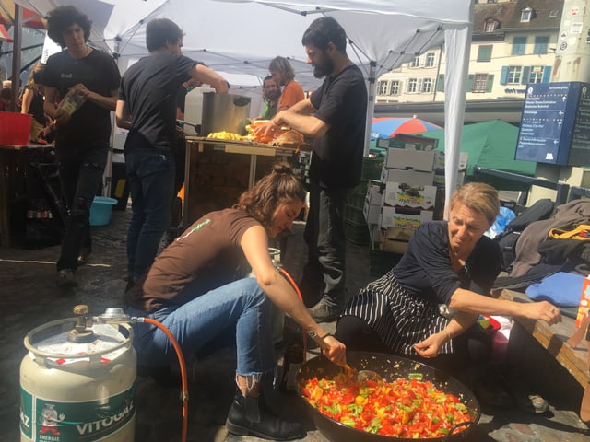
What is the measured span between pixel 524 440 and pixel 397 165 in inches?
140

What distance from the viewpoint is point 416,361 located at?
2.59 m

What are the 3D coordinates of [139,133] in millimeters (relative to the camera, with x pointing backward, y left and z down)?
(-3504, 1140, -646)

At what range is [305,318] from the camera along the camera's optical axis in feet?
6.79

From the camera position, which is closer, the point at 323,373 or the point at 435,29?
the point at 323,373

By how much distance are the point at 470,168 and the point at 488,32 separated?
35573 mm

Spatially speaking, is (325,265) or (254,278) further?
(325,265)

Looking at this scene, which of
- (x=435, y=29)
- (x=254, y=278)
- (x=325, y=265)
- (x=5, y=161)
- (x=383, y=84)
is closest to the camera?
(x=254, y=278)

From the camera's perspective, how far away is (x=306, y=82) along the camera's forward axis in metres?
13.1

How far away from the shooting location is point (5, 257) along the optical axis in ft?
14.9

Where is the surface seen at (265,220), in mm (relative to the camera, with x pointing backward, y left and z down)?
(-2309, 145, -2)

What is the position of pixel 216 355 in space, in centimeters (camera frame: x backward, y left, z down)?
(-298, 49, 84)

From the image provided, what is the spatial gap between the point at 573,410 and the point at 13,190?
5522mm

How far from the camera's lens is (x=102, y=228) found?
6.10 meters

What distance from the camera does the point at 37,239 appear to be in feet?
16.1

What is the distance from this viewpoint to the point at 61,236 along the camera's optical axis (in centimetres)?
507

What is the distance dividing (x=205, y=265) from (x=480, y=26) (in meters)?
47.0

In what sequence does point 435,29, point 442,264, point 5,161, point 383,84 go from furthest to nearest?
1. point 383,84
2. point 435,29
3. point 5,161
4. point 442,264

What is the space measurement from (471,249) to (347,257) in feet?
11.0

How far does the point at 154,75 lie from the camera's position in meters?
3.45

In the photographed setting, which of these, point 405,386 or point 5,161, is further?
point 5,161

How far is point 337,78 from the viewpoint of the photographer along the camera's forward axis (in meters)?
3.48

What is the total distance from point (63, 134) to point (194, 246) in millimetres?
2316
